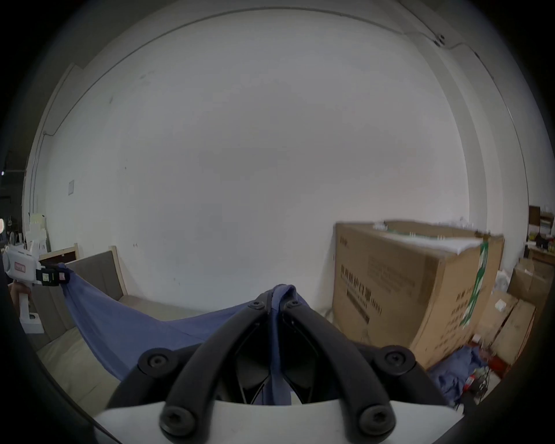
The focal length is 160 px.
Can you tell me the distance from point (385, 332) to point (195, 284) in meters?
0.938

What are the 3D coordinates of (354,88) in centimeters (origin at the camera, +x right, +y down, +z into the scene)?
(47.4, -82.3, 71.5)

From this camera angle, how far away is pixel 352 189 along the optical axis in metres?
0.779

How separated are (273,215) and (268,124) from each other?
483 mm

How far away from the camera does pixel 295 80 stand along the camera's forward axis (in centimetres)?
72.7

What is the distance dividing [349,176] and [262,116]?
1.830ft

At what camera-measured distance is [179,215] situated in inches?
31.95

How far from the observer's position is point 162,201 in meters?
0.807

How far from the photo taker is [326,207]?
0.792 metres

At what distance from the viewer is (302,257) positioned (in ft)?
2.682

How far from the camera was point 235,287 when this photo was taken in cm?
83.6

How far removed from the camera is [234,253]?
0.821 m

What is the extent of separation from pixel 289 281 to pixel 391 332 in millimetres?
586

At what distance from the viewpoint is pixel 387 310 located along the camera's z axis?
32.7 centimetres

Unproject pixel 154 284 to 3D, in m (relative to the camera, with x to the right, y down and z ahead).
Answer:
(-0.831, 0.414, 0.852)

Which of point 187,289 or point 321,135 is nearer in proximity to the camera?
point 321,135

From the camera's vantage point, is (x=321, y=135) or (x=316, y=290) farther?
(x=316, y=290)

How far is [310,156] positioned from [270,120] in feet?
0.950

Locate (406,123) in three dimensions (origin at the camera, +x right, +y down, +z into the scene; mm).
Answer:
(838, -644, 717)

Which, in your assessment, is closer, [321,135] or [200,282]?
[321,135]

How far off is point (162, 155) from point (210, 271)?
74.9 centimetres
